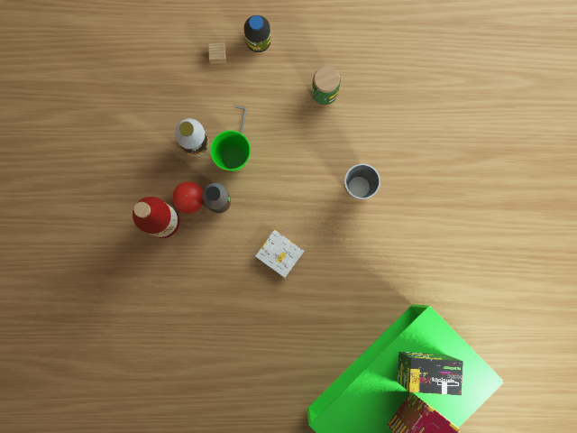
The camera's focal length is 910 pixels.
- Could you estimate how far the box @ (279, 253) is from the camera?
A) 3.6 ft B) 6.7 ft
- B
- Could you estimate how far point (482, 316) is from the camera?
A) 10.4 ft B) 4.4 ft C) 6.8 ft D) 16.1 ft
- C
- Could you estimate how far the bottle @ (216, 198) is from the camera?
A) 6.3 ft B) 4.1 ft
- A
- Could you estimate how far the cup @ (362, 181) is from the camera?
A) 1.5 ft B) 6.8 ft C) 3.2 ft D) 14.8 ft
- B
- Could you estimate how far point (374, 213) is from the camera?
A) 14.6 ft B) 6.8 ft C) 31.4 ft
- B
